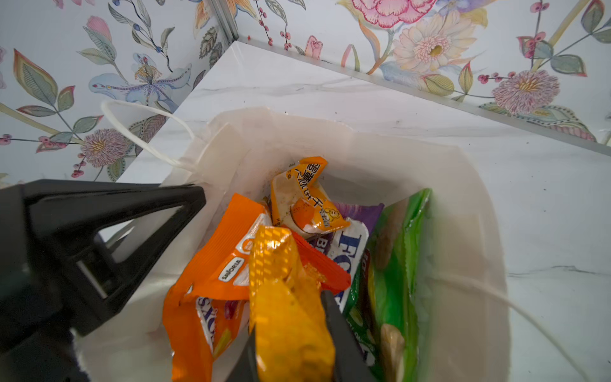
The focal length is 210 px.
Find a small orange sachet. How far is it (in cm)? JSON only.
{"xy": [307, 204], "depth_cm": 20.1}
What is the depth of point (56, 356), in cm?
9.5
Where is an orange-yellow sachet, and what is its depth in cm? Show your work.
Location: (284, 298)
Endpoints: (250, 304), (322, 303)
Size in pixels = √((322 − 250)² + (304 − 303)²) = 72 px
Physical size ≈ 2.5 cm
Distance from the camera = focal length × physical size / size in pixels = 210 × 2.5 / 72 = 7.3 cm
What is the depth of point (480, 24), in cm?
36.8
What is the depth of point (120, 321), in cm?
13.5
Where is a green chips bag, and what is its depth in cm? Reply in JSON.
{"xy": [396, 264], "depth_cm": 16.9}
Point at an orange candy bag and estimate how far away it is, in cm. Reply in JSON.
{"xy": [215, 264], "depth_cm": 13.5}
